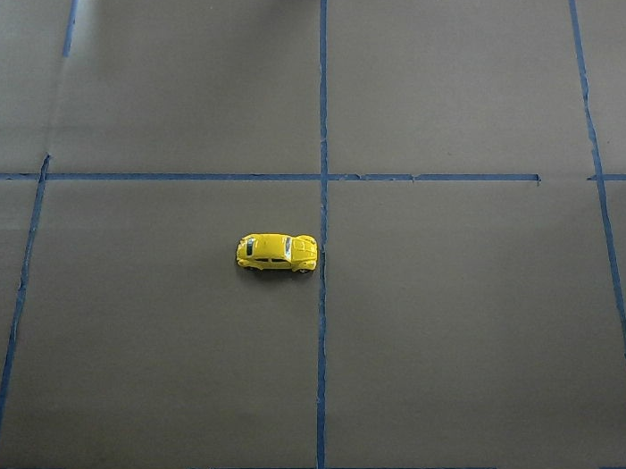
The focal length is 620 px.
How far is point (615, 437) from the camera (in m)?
0.78
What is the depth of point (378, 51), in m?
0.98
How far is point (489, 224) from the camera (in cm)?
87.6
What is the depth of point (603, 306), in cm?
83.1
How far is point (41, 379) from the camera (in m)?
0.79
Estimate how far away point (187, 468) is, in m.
0.76
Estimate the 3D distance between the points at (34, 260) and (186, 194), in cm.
22.2
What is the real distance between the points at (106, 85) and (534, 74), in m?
0.66
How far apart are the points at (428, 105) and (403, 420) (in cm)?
46.4
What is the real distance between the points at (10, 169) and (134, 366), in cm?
35.3
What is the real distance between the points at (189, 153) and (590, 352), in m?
0.62
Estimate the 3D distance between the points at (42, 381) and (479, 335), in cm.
56.4
